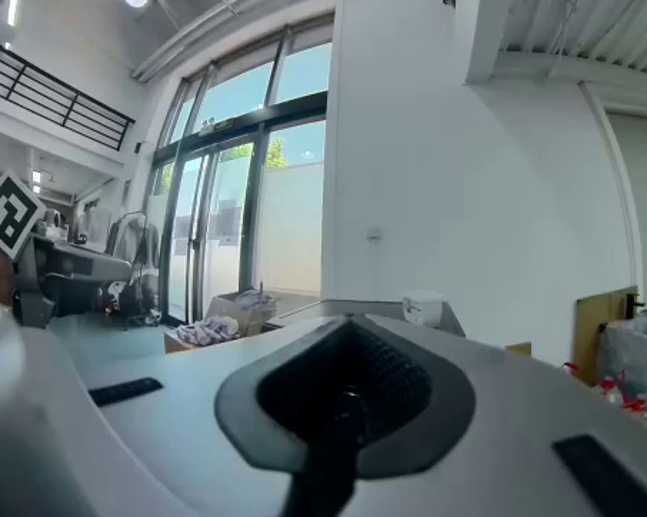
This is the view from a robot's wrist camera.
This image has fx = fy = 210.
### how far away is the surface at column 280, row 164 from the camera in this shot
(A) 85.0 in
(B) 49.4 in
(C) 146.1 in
A

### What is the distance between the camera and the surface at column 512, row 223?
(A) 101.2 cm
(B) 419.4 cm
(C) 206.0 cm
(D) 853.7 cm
A

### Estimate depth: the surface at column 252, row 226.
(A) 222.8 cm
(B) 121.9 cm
A

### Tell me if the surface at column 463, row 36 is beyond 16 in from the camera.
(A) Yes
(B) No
A

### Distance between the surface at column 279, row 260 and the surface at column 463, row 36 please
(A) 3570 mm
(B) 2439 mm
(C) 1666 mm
B

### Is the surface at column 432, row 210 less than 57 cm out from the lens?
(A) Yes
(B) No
B

